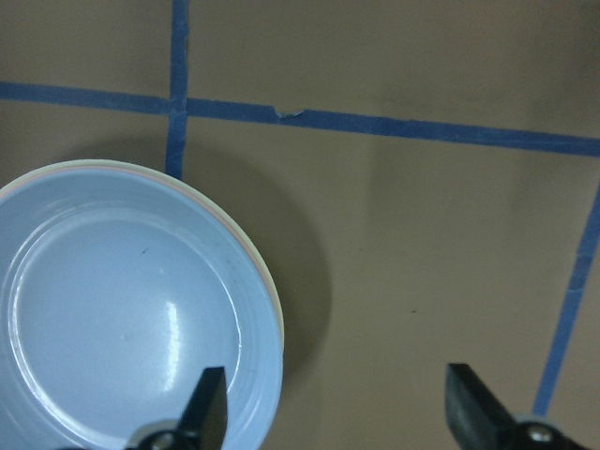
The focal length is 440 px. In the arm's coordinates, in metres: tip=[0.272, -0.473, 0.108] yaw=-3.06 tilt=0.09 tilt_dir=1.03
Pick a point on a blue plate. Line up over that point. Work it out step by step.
Blue plate: pixel (134, 286)
Spot straight below the gripper: (331, 285)
Gap right in the image ~ -0.121 m
Gap up in the image ~ 0.001 m
Image right, in the arm's axes = (cos(yaw), sin(yaw)) = (cos(-3.06), sin(-3.06)) = (-0.997, -0.082)
Image up, in the arm's axes = (-sin(yaw), cos(yaw)) = (0.082, -0.997)
Move = gap right * image right + gap up * image up = -0.121 * (-0.997, -0.082) + 0.001 * (0.082, -0.997) = (0.121, 0.009) m
Goal = tip + move = (0.272, -0.473) + (0.121, 0.009) = (0.393, -0.464) m
Length of the move = sqrt(0.121**2 + 0.009**2) = 0.121 m
Already lined up (within 0.02 m)? 0.121 >= 0.02, so no
